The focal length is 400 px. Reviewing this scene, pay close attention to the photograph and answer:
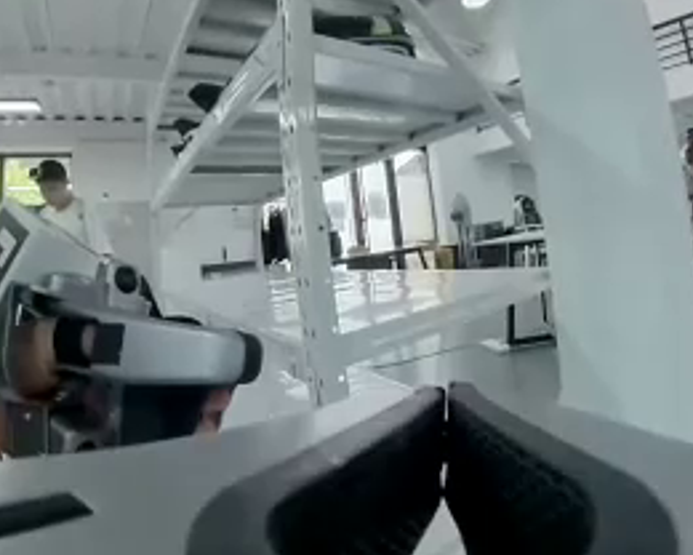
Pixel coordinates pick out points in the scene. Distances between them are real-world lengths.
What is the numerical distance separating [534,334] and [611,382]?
2185 mm

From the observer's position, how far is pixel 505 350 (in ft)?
8.510

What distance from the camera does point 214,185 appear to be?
1.612 metres

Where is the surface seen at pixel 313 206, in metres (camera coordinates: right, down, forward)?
(-0.041, -0.082, 0.481)

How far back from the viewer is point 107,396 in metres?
0.204

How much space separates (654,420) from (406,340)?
46.6cm

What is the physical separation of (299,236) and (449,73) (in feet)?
1.400

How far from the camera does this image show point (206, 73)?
1399 millimetres

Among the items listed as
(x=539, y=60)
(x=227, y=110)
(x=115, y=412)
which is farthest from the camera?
(x=227, y=110)

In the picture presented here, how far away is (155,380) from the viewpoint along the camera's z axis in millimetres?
193

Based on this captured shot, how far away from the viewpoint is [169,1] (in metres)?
2.378

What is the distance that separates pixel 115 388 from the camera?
0.201 metres

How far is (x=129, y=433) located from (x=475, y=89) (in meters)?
0.696

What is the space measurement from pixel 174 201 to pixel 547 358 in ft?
7.224

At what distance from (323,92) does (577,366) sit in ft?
2.326

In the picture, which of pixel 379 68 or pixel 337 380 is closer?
pixel 337 380

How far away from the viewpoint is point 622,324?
57.8cm

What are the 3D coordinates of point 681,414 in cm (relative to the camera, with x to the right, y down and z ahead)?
(56.7, 28.1, 55.9)

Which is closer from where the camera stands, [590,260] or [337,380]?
[337,380]

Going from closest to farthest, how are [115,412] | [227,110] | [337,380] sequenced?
1. [115,412]
2. [337,380]
3. [227,110]

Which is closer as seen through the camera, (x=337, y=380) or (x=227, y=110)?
(x=337, y=380)

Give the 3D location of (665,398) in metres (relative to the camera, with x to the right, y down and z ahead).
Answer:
(0.526, 0.240, 0.557)

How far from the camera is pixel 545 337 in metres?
2.549
